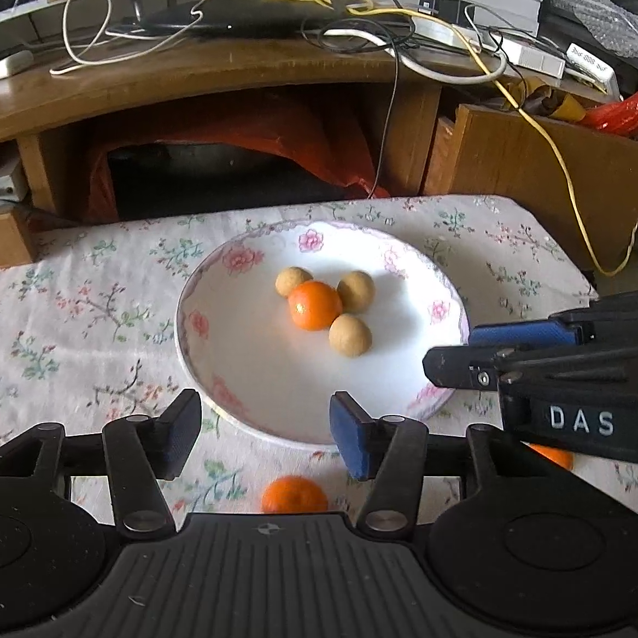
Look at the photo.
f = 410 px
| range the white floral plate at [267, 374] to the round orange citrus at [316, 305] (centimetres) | 5 |
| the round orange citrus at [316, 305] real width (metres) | 0.03 |
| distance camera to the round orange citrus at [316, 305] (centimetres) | 26 |
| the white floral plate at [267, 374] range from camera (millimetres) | 251 |
